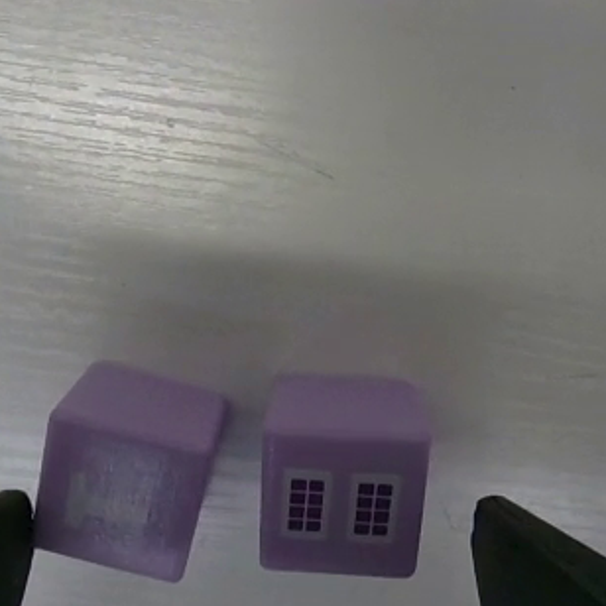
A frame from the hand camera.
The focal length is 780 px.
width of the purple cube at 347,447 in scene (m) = 0.029
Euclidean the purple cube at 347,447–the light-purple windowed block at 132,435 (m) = 0.038
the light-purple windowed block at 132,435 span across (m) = 0.029
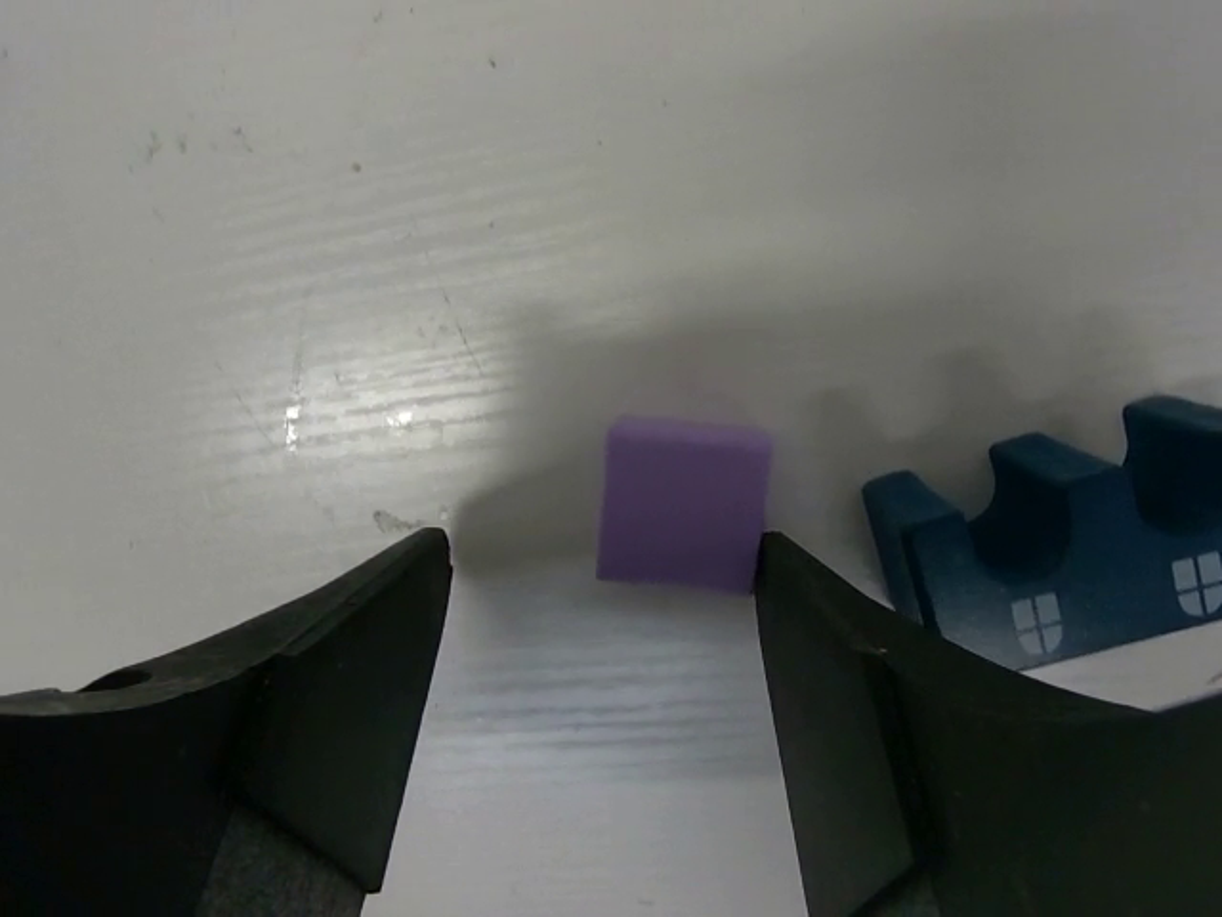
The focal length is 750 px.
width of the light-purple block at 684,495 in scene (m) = 0.031
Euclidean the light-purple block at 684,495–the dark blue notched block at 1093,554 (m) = 0.067
